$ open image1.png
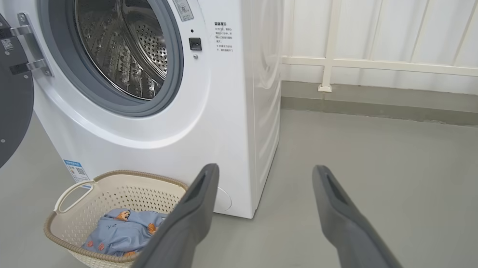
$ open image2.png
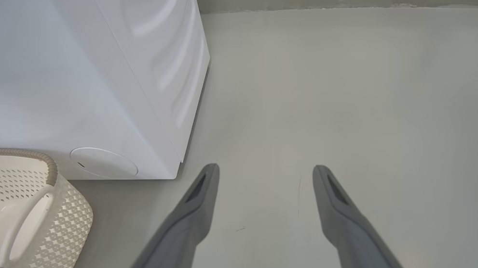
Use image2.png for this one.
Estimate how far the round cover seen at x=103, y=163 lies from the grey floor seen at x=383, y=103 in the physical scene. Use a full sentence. The vector from the grey floor seen at x=383, y=103 to the round cover seen at x=103, y=163 has a length of 58.1 cm.
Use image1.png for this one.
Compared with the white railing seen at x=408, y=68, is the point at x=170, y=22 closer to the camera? Yep.
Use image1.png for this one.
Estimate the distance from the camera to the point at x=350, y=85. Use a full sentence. Seen from the camera, the point at x=350, y=85 lies at a depth of 125.8 cm.
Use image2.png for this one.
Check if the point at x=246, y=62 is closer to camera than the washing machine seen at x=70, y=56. Nope.
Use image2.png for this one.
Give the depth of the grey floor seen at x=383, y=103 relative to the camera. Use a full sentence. Seen from the camera, the grey floor seen at x=383, y=103 lies at a depth of 51.9 cm.
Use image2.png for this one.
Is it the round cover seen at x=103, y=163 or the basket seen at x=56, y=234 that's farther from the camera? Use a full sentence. Of the round cover seen at x=103, y=163 and the basket seen at x=56, y=234, the more distant from the viewpoint is the round cover.
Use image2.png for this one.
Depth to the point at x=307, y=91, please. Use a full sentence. The distance between the lens and the point at x=307, y=91 is 58.0 cm.
